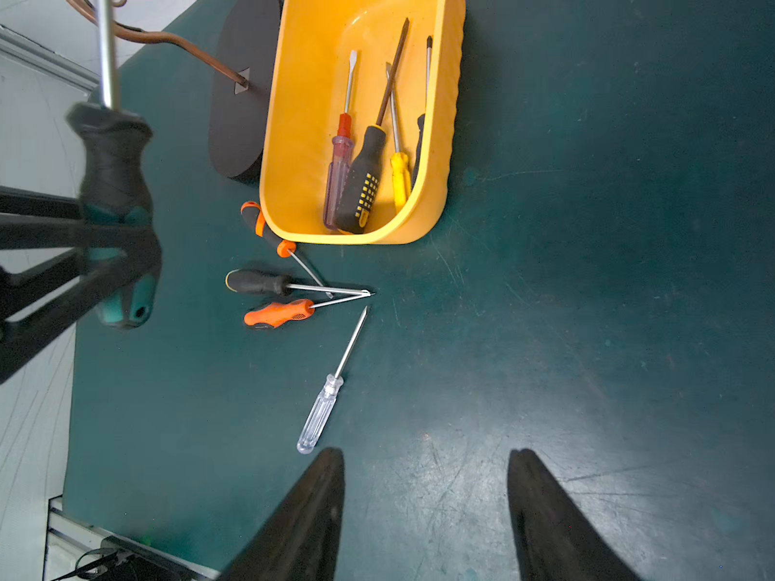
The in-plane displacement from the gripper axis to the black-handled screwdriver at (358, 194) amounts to 0.050m to the left and 0.025m up.
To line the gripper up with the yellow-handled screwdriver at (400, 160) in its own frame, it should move 0.012m to the left and 0.052m up.
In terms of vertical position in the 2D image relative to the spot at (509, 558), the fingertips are further up.
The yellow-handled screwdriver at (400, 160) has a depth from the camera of 0.288m.
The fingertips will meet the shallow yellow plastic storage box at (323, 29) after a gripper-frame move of 0.090m to the left, 0.156m up and 0.327m forward.
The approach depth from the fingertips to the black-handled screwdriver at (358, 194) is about 0.234m.
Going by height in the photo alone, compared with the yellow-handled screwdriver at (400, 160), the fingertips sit lower.
